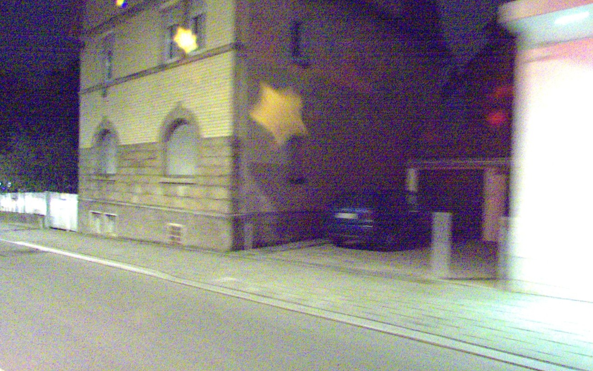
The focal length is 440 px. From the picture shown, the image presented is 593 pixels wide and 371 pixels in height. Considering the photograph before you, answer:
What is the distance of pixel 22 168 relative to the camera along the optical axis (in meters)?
23.1

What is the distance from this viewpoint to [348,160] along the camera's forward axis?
1320 centimetres

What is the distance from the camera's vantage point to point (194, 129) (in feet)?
38.3

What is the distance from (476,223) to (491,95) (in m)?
14.2

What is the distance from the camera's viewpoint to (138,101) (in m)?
13.4

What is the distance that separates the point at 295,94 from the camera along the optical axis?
11.5 m

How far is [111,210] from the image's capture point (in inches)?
573

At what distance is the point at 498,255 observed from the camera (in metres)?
8.59

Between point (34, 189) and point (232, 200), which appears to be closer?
point (232, 200)

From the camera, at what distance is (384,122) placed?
47.4ft

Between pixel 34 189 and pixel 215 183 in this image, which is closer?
pixel 215 183

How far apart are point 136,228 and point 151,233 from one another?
3.15 feet

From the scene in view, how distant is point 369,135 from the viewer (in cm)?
1391

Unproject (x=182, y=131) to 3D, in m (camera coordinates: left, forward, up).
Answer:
(3.03, 12.02, 1.42)

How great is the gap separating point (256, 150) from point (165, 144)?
3251mm

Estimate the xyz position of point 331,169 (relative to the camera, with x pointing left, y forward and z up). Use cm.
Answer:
(-102, 1263, 45)

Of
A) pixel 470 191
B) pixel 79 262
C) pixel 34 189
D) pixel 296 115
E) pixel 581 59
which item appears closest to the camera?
pixel 581 59

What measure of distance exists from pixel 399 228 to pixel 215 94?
5.35 meters

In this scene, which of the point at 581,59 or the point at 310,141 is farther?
the point at 310,141

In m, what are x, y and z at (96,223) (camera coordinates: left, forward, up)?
(6.98, 15.84, -1.29)

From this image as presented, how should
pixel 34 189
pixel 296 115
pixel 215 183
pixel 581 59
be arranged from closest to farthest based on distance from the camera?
pixel 581 59
pixel 215 183
pixel 296 115
pixel 34 189

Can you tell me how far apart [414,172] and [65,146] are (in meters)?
18.3

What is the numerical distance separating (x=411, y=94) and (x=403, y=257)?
8.76 m
